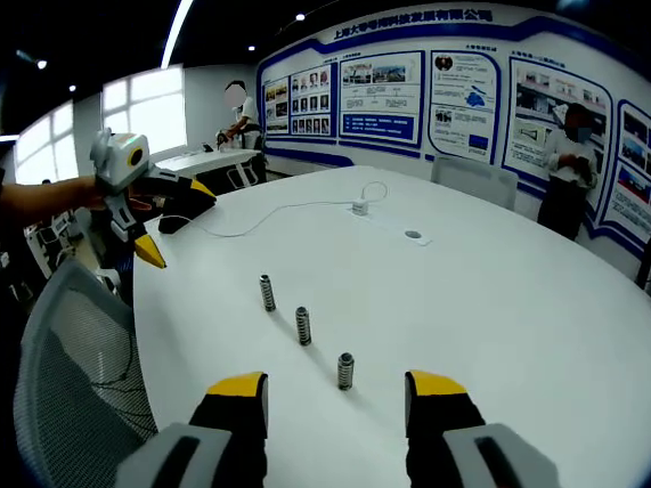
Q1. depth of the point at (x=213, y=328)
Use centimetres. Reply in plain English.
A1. The camera is separated from the point at (x=213, y=328) by 30.5 centimetres.

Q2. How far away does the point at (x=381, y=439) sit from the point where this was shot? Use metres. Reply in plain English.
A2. The camera sees the point at (x=381, y=439) at a depth of 0.171 metres.

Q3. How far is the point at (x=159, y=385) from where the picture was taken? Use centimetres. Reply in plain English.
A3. The point at (x=159, y=385) has a depth from the camera of 21.0 centimetres.

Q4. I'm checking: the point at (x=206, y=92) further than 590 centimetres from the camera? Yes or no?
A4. No

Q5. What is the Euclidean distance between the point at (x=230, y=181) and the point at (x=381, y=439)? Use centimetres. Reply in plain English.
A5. As the crow flies, the point at (x=230, y=181) to the point at (x=381, y=439) is 265.7 centimetres.

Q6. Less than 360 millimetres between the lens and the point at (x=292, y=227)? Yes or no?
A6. No

